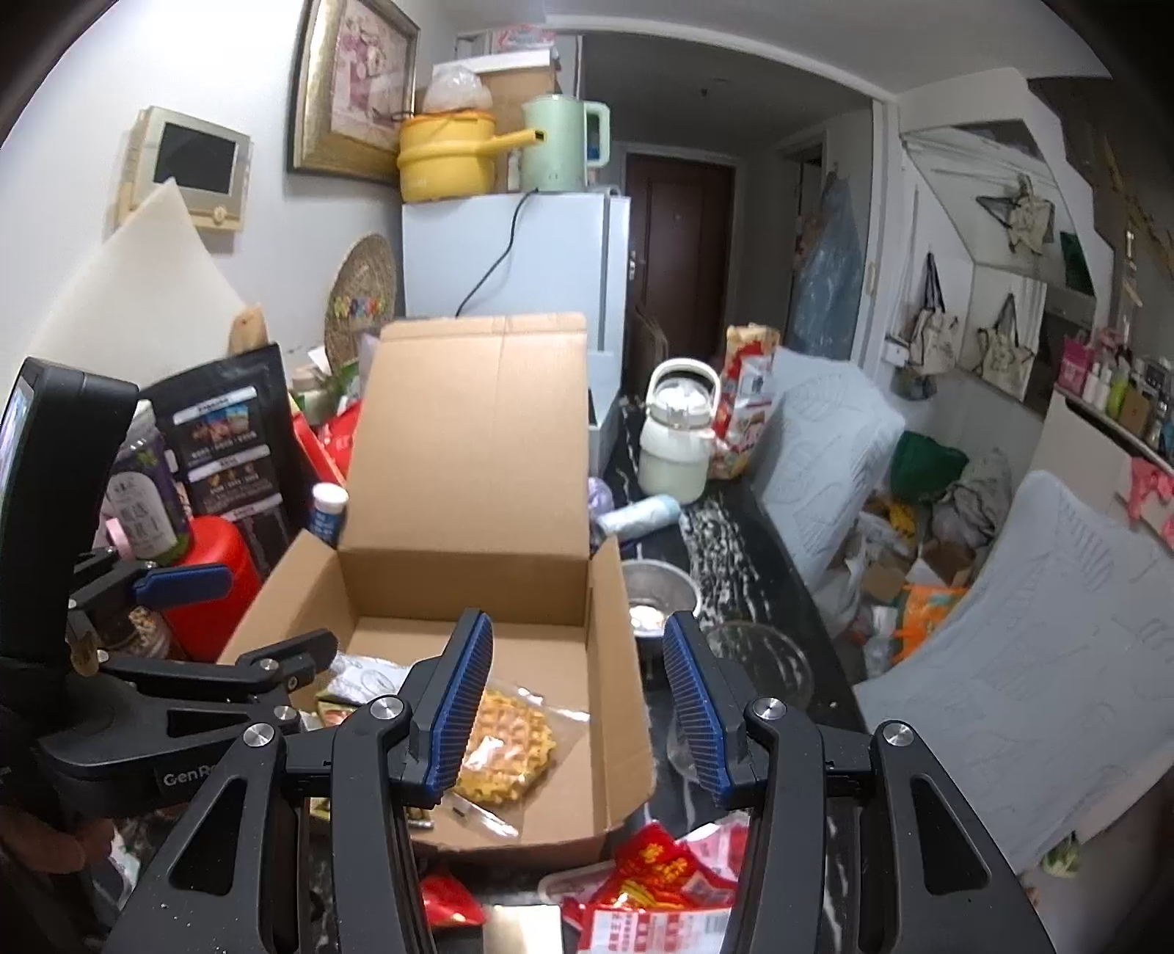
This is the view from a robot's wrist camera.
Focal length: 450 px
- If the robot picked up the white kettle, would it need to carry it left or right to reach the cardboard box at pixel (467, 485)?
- left
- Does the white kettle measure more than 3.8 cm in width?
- yes
